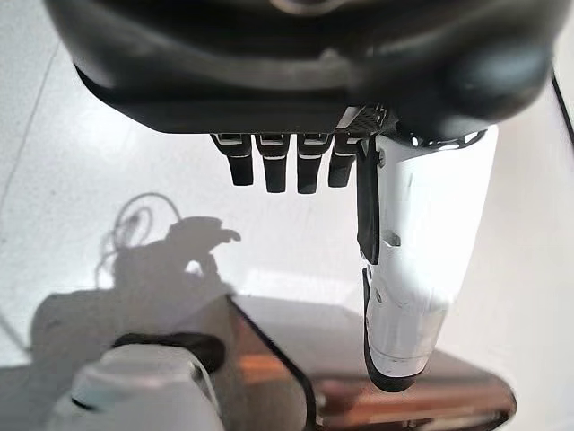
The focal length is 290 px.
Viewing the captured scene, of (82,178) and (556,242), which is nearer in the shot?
(82,178)

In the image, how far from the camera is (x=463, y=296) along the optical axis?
84.9 centimetres

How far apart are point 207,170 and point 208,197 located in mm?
58

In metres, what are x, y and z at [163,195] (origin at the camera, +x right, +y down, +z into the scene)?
(-0.253, -0.032, 0.563)

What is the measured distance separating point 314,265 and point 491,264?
621mm

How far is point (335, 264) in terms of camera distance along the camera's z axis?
69.8cm

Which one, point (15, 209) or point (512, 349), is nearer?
point (15, 209)

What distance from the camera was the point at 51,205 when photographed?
484mm

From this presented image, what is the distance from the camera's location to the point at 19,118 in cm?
48.8

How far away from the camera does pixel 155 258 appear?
1.755 ft

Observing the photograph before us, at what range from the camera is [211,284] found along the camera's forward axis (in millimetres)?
568

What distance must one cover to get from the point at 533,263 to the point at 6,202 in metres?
1.40

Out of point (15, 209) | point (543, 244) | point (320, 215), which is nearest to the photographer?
point (15, 209)

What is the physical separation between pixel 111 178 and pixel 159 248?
0.501ft

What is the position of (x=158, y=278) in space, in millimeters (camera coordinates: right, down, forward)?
(-248, 121, 531)

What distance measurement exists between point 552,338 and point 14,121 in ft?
5.07

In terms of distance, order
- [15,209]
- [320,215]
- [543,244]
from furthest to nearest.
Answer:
[543,244] → [320,215] → [15,209]

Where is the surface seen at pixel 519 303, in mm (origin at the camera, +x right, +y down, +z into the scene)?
(729, 295, 943)

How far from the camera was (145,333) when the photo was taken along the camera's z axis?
50.4cm

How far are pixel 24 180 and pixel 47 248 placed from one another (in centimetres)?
11.8

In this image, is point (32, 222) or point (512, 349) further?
point (512, 349)

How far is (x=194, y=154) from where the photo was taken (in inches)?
23.74

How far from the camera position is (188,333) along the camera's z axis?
0.53m
